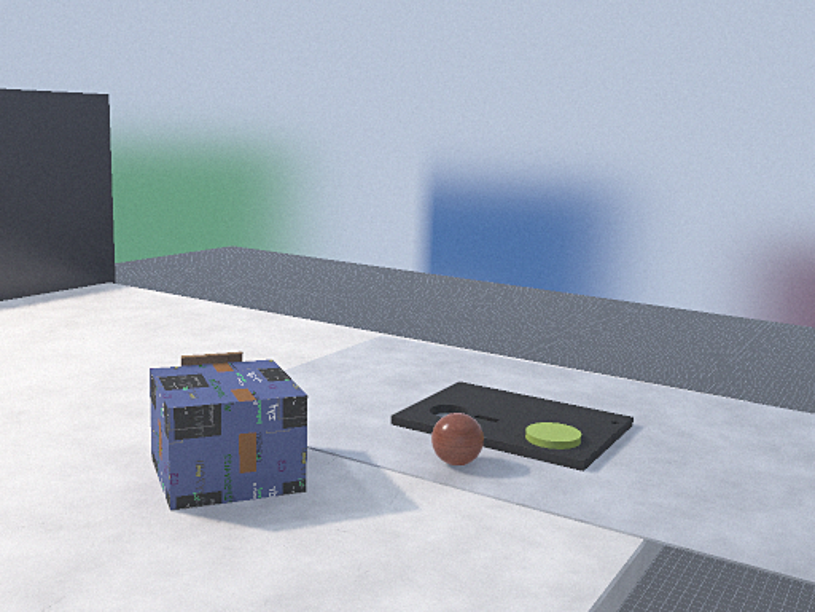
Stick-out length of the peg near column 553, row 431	7 mm
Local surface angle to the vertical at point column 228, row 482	0 degrees
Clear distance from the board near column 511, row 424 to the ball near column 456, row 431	28 mm
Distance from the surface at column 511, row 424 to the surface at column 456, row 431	111 mm
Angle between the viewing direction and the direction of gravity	78 degrees
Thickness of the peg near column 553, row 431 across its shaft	48 mm
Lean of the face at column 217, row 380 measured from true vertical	90 degrees
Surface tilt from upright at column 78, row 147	0 degrees
